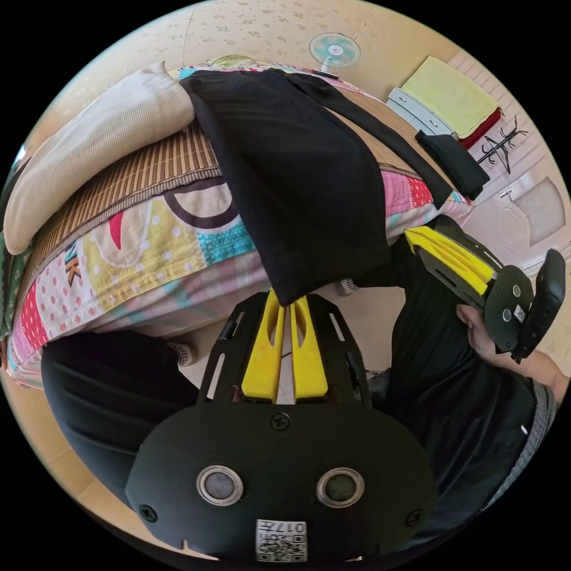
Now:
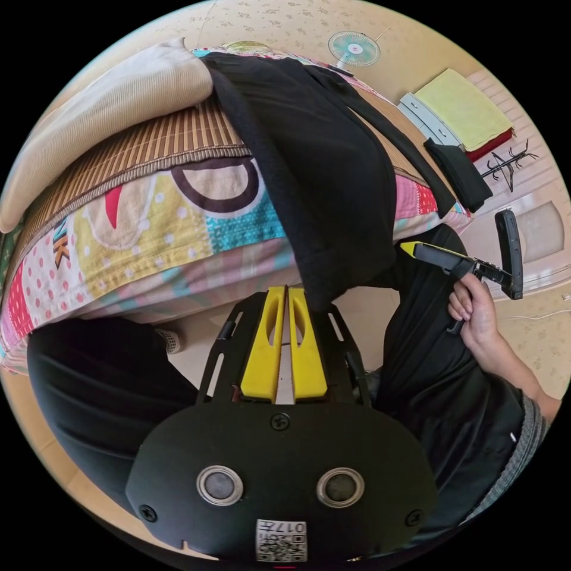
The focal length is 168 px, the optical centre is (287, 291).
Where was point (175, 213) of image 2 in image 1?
[170, 232]
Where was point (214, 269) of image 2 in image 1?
[211, 280]
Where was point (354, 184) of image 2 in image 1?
[337, 186]
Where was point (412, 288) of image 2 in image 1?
[415, 285]
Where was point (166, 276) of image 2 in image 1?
[168, 288]
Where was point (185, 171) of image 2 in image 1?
[176, 195]
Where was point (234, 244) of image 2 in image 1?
[225, 256]
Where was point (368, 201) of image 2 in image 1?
[353, 201]
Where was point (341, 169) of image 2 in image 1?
[322, 174]
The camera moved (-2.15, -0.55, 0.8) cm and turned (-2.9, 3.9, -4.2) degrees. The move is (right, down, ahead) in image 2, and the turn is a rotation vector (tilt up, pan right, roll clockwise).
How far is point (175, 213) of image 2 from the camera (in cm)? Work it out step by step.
Match in image 1: (170, 232)
Lens distortion: too large to triangulate
Depth ≈ 10.9 cm
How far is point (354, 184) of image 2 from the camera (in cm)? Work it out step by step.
Match in image 1: (337, 186)
Lens distortion: too large to triangulate
Depth ≈ 16.6 cm
